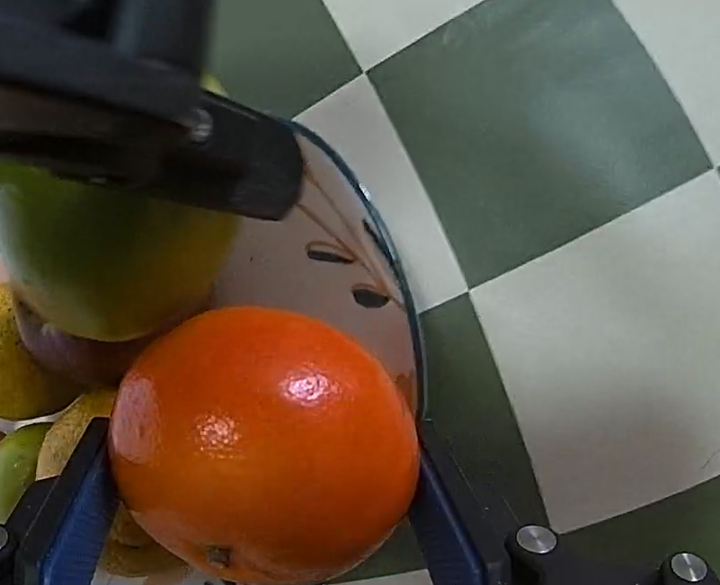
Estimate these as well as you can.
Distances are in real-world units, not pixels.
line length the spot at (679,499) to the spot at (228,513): 118 millimetres
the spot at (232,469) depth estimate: 90 millimetres
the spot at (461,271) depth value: 153 millimetres
